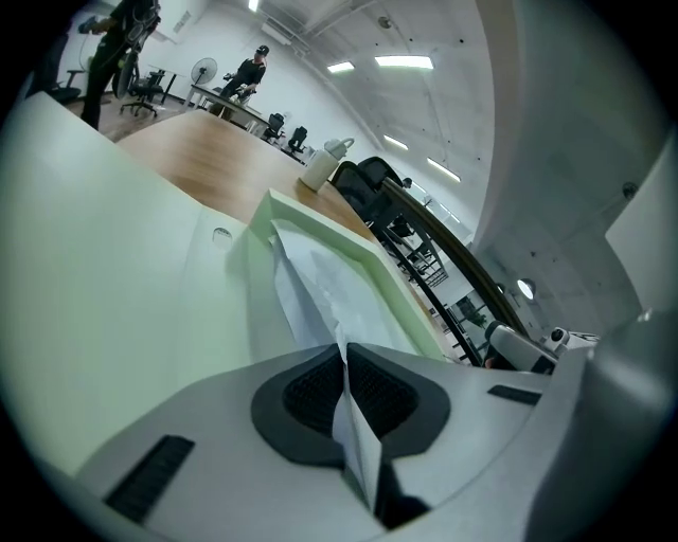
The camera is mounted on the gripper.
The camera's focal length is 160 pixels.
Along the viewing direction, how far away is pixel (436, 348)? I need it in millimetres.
Roughly 193 millimetres.

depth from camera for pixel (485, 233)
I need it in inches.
Depth: 104.2 inches.

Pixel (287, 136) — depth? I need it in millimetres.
4032 millimetres.

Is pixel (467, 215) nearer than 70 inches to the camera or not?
No.

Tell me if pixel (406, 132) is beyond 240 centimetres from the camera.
Yes.

